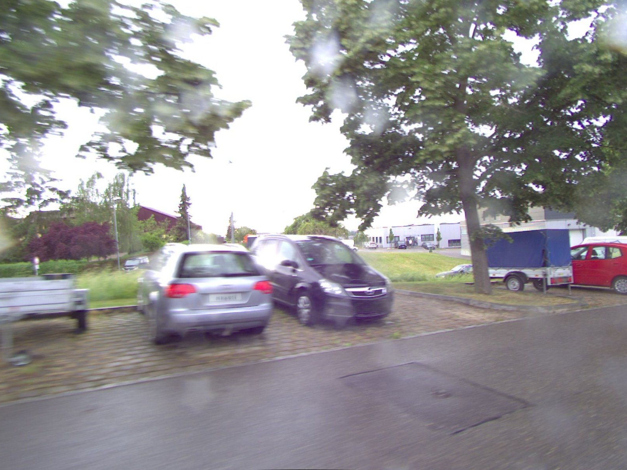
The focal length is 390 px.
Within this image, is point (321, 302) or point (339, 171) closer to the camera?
point (321, 302)

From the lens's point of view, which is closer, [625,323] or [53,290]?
[53,290]

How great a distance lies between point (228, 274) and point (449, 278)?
35.6 ft

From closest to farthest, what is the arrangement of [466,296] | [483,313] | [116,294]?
[483,313] < [466,296] < [116,294]

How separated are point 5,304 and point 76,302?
0.94 metres

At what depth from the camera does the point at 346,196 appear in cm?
1153

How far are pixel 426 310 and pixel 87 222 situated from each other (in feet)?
130

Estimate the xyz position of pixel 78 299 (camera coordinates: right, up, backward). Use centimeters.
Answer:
(-337, -88, -547)

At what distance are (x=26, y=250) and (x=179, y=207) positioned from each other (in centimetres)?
3705

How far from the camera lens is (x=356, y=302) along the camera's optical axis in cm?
642

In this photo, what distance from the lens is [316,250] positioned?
895 cm

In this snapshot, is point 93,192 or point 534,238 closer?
point 534,238

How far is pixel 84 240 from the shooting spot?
121 ft

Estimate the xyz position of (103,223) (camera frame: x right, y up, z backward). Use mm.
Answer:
(-22616, 1219, -41263)

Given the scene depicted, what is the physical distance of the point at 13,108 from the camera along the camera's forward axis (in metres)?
4.60

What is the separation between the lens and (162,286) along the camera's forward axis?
16.9 ft

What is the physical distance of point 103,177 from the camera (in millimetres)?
47449

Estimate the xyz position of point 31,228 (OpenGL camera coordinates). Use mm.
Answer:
(-27658, 565, -37386)

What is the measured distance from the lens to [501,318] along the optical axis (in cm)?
735

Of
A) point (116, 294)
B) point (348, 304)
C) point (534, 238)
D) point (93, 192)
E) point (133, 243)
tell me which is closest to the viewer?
point (348, 304)

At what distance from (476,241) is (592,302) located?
9.69 ft

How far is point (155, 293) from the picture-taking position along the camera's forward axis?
5.14 meters

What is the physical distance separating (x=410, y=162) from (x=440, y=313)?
12.7ft
